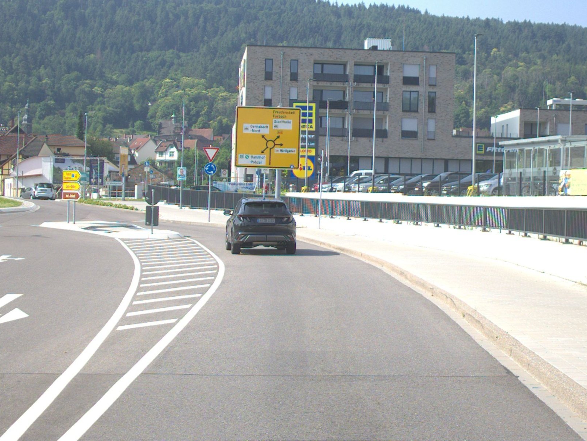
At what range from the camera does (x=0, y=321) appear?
15.4 metres

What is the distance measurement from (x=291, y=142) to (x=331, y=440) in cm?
5202

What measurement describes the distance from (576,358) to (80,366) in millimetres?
4533

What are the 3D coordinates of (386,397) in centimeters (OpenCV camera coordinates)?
(73, 138, 989)

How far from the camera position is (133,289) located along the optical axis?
21074 mm

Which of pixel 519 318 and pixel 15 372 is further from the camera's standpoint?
pixel 519 318

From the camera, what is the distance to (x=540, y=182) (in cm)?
5504

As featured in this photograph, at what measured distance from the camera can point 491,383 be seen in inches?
419

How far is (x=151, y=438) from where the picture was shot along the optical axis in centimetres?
809

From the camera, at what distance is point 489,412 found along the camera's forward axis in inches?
366

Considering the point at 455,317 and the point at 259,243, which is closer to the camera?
the point at 455,317

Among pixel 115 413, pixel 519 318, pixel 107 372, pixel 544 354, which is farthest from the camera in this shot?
pixel 519 318

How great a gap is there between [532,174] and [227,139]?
1515 centimetres

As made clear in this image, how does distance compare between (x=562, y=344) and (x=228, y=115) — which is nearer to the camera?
(x=562, y=344)

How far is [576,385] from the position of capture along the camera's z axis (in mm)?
9887

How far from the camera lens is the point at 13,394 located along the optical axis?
974 centimetres

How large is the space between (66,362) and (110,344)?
4.78ft

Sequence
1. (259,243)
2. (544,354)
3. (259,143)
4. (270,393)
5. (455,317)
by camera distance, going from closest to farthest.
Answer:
(270,393) < (544,354) < (455,317) < (259,243) < (259,143)

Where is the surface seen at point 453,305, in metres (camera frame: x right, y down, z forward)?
(2.35, 1.23, 18.44)

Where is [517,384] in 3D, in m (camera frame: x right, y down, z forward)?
(1.91, 1.38, 10.72)

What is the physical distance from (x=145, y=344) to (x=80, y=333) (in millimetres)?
1512

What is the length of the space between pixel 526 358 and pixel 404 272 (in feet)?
50.4

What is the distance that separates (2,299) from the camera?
18.6 metres
